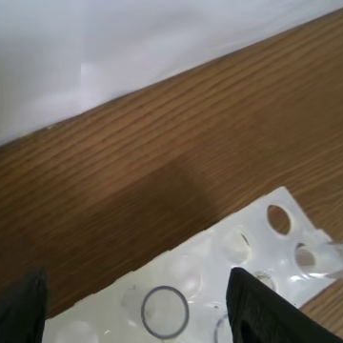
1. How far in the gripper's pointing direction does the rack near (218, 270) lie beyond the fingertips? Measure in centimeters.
4.6 centimeters.
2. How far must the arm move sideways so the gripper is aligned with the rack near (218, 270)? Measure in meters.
Right: 0.040 meters.
